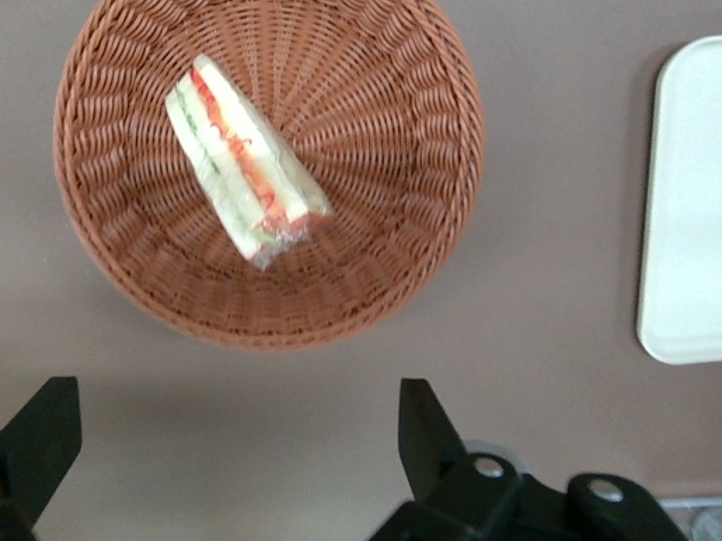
Relative to the gripper, where exactly is the tray at pixel [686, 219]: left/right, above/below, ahead/behind?
a. left by 34 cm / up by 0 cm / forward by 27 cm
b. right by 34 cm / up by 0 cm / forward by 27 cm
Answer:
b
Quick check: the sandwich at pixel [244, 163] or the basket at pixel [421, 49], which is closer to the claw?
a. the sandwich
b. the basket
Answer:
a
